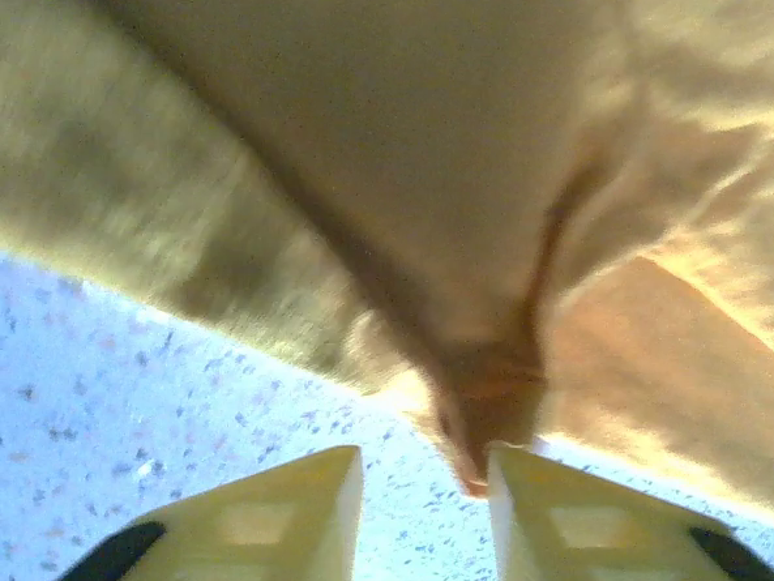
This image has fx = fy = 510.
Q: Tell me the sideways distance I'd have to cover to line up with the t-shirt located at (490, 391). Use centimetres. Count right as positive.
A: 1.4
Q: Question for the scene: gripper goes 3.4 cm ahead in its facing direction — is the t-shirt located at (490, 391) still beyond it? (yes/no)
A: no
